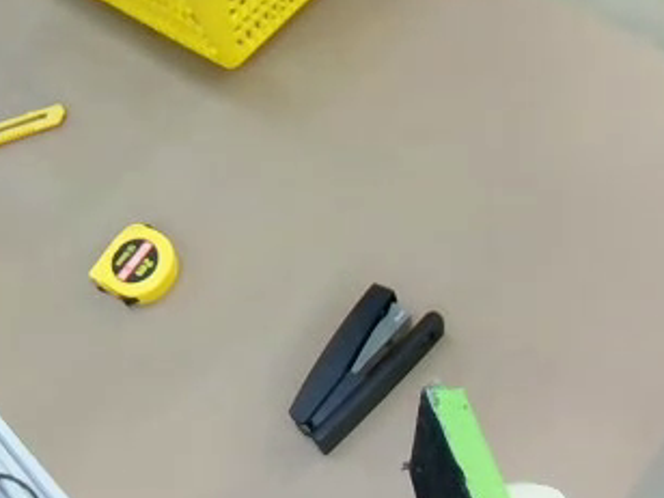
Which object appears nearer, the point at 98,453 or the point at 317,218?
the point at 98,453

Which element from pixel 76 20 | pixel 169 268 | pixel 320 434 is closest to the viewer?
pixel 320 434

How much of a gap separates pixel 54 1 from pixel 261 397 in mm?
515

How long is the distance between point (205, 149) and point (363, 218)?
0.155 metres

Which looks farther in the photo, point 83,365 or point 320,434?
point 83,365

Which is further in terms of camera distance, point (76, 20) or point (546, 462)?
point (76, 20)

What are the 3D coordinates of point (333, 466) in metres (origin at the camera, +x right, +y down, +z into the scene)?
(0.004, 0.149, 0.524)

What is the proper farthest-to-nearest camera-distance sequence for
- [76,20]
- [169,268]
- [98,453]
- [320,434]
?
[76,20], [169,268], [98,453], [320,434]

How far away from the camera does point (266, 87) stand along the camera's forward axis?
0.687m

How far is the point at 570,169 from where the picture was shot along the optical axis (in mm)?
606

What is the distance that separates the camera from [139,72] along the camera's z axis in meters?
0.720

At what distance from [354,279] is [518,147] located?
0.568 ft

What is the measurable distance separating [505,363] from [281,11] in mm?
371

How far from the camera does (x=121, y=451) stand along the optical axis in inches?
21.41

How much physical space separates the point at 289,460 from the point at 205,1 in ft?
1.177

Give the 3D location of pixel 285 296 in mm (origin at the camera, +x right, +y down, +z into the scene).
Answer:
(-34, 36, 588)

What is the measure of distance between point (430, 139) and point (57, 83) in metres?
0.371

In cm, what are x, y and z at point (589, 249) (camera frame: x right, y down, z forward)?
(19.6, 0.3, 57.4)

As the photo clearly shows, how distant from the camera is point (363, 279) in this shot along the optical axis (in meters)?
0.587

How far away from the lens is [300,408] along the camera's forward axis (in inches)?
20.14

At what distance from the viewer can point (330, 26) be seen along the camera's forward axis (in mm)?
710

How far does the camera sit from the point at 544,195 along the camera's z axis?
0.600 meters

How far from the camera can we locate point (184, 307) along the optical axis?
594 mm
